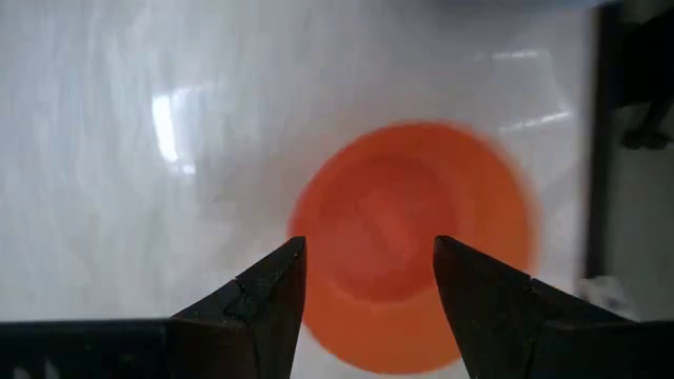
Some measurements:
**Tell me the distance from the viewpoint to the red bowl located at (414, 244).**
20.6 cm

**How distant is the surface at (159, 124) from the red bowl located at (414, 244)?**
15.6 cm

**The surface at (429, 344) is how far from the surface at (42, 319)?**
21.3 cm

